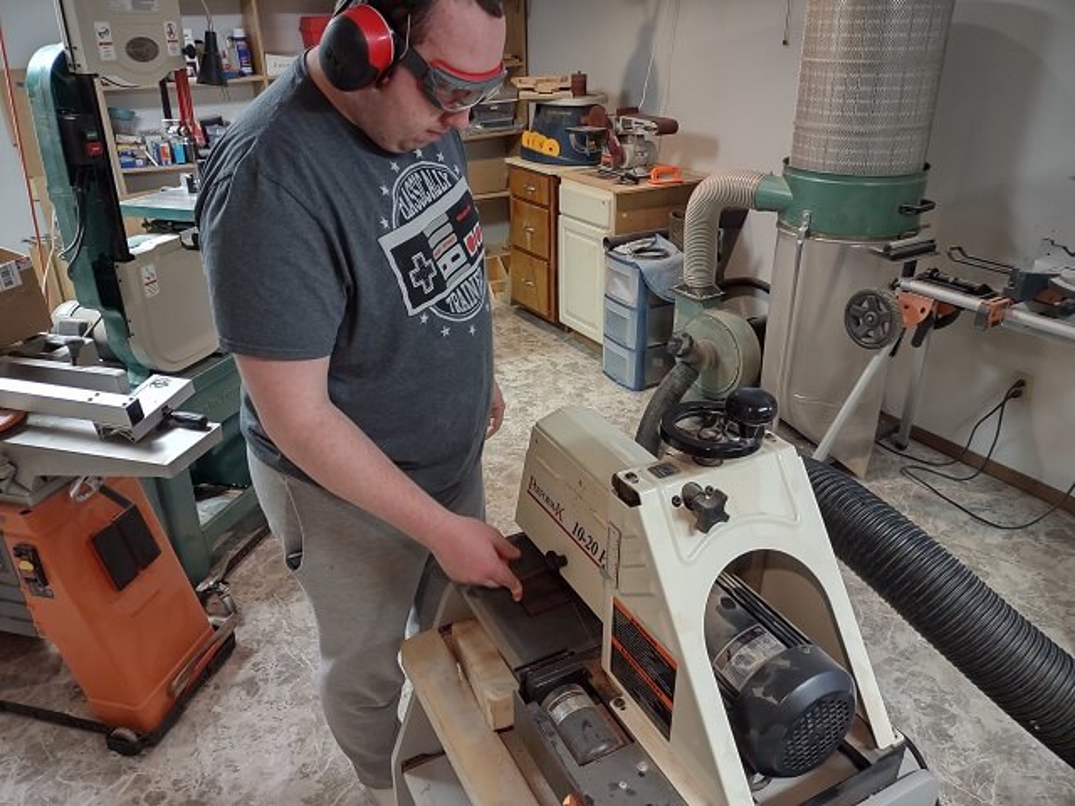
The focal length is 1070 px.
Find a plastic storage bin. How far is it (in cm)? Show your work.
Position in the image: (635, 365)
Edges: (602, 361), (671, 366)
Apparent span = sqrt((671 - 602)^2 + (366 - 361)^2) = 69 px
Physical span: about 23.9 cm
Distance = focal length * physical span / apparent span = 1070 * 23.9 / 69 = 370.6 cm
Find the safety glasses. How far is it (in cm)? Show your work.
Position in the image: (452, 83)
Edges: (400, 62), (494, 93)
Apparent span = sqrt((494 - 400)^2 + (93 - 62)^2) = 99 px
Physical span: about 12.9 cm
Distance = focal length * physical span / apparent span = 1070 * 12.9 / 99 = 139.4 cm
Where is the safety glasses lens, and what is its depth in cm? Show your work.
Position in the image: (459, 91)
Edges: (429, 91), (499, 88)
Apparent span = sqrt((499 - 429)^2 + (91 - 88)^2) = 70 px
Physical span: about 9.3 cm
Distance = focal length * physical span / apparent span = 1070 * 9.3 / 70 = 142.2 cm
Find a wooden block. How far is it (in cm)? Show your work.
Position in the image: (486, 674)
Edges: (462, 622), (508, 726)
Apparent span = sqrt((508 - 462)^2 + (726 - 622)^2) = 114 px
Physical span: about 15.4 cm
Distance = focal length * physical span / apparent span = 1070 * 15.4 / 114 = 144.5 cm
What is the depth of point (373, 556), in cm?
167.2
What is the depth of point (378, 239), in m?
1.479
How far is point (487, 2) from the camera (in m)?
1.381
